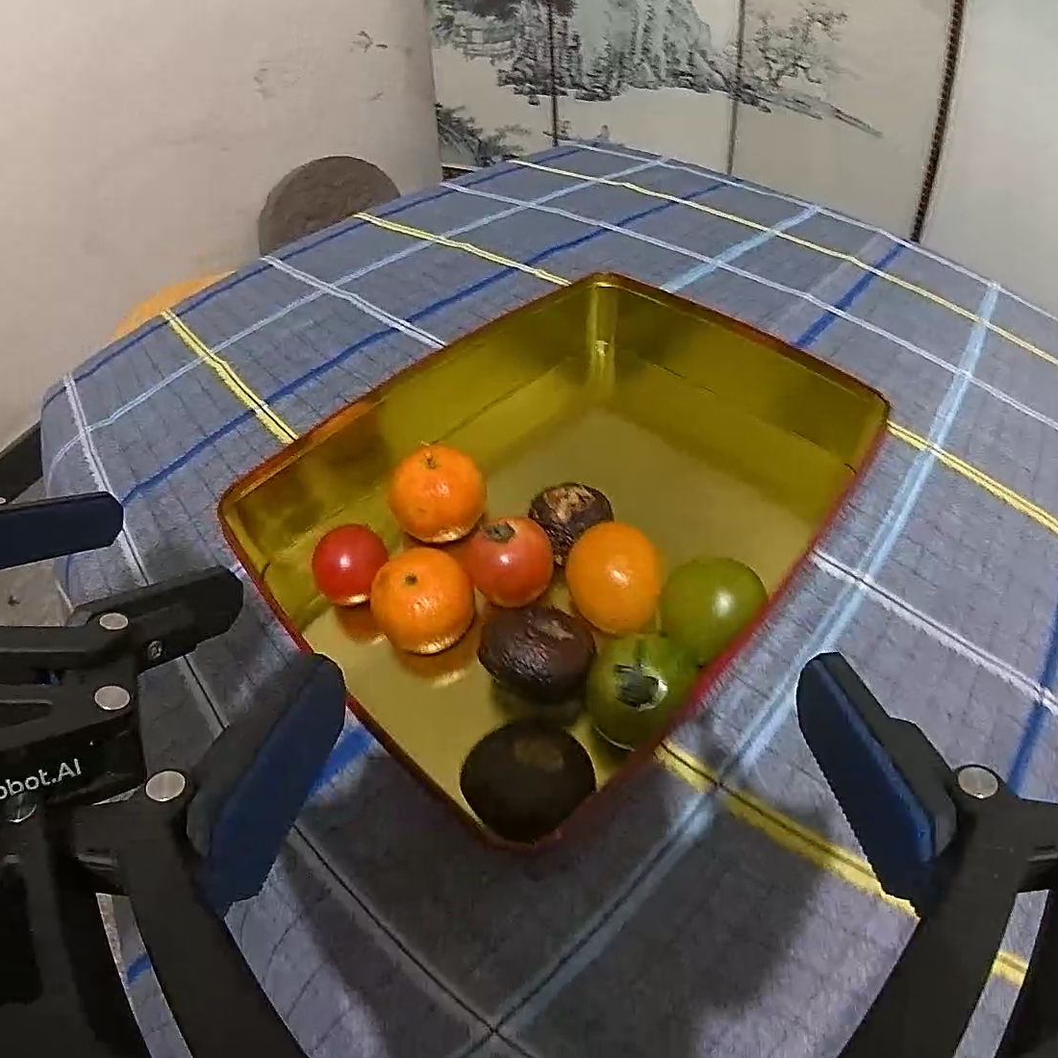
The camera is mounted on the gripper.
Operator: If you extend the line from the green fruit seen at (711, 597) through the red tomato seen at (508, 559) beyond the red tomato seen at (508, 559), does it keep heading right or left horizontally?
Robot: left
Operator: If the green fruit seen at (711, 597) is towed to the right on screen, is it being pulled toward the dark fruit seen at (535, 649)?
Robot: no
